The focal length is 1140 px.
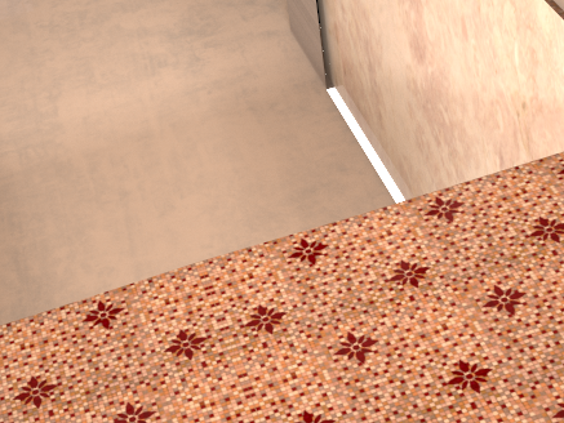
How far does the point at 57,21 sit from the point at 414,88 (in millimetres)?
5131

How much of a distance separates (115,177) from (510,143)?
424 centimetres

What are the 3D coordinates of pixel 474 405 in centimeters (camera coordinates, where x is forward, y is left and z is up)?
(377, -64, -65)

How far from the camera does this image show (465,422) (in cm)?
372

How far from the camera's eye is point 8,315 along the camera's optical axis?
863 cm

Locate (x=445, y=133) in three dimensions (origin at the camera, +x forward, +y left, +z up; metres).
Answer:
(7.56, -1.08, 0.51)

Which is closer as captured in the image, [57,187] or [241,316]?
[241,316]

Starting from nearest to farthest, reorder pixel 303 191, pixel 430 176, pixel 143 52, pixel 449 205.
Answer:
1. pixel 449 205
2. pixel 430 176
3. pixel 303 191
4. pixel 143 52

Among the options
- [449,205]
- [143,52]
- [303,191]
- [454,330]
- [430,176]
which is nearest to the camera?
[454,330]

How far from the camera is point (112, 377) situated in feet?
13.3

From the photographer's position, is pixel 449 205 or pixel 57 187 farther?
pixel 57 187

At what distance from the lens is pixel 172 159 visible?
32.2 feet

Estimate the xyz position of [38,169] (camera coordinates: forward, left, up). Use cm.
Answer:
(995, 214, 36)

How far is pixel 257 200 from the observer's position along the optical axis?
9.27 m

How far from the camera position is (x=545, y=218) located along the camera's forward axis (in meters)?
4.39

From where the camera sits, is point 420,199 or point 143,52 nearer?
point 420,199

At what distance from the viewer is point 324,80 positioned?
1026 cm

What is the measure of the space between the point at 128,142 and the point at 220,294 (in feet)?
19.5

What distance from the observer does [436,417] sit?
3752 millimetres

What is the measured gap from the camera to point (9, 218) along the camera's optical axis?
31.2ft

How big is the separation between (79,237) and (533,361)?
589 centimetres

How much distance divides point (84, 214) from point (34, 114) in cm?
164

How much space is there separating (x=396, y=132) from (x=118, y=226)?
2.39 meters
